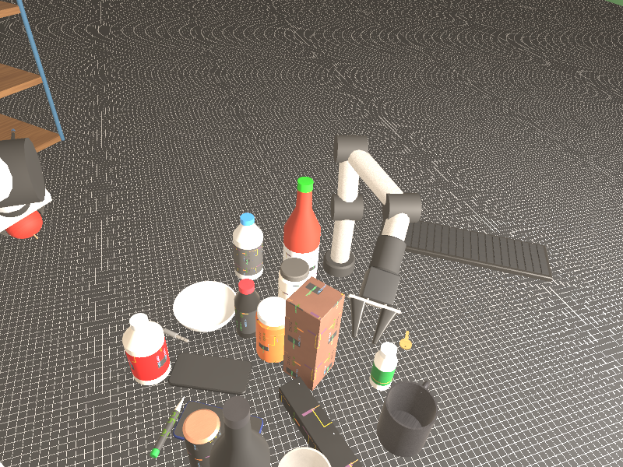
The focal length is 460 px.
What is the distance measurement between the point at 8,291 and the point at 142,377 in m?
0.417

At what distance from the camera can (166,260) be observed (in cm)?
110.8

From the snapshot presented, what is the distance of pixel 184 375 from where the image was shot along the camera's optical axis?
2.830 feet

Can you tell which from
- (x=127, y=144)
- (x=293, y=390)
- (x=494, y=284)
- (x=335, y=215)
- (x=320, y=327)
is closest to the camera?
(x=320, y=327)

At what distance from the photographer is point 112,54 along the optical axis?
213.4 centimetres

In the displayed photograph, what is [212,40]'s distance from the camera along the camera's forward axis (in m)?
2.385

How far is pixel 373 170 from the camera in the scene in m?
0.918

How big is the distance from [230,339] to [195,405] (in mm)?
157

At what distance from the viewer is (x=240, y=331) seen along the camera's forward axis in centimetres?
93.9

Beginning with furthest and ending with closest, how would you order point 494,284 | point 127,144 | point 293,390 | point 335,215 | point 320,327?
point 127,144
point 494,284
point 335,215
point 293,390
point 320,327

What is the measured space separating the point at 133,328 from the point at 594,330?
96.6 centimetres

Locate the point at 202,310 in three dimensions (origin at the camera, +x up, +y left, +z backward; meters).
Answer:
(-0.167, 0.236, -0.990)

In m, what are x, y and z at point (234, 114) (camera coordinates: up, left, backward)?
(0.453, 0.294, -1.740)

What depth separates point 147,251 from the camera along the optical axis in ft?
3.699

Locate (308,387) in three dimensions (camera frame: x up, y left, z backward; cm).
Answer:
(-29.1, 0.5, -86.5)

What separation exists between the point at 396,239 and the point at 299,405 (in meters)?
0.347

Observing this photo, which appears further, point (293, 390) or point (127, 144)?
point (127, 144)

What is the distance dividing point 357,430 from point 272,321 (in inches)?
9.59

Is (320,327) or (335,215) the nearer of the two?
(320,327)

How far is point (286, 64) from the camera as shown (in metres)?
2.175

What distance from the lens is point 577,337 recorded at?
1.004m

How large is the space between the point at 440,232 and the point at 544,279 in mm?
277
